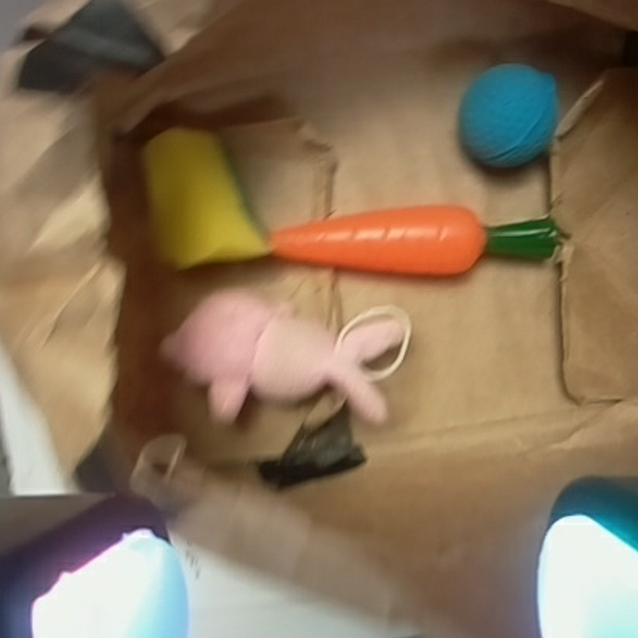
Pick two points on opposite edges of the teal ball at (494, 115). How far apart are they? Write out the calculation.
Actual size ≈ 4.0 cm
Edges: (458, 115), (558, 115)
Apparent size = 558 − 458 = 100 px
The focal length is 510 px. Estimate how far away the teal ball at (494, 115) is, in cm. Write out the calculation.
Distance = focal length × actual size / apparent size = 510 × 4.0 / 100 = 20.4 cm
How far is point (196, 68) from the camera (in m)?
0.21
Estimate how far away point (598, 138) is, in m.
0.22
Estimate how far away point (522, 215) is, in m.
0.23
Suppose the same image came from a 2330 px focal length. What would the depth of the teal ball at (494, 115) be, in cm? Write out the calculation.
Distance = focal length × actual size / apparent size = 2330 × 4.0 / 100 = 93.2 cm
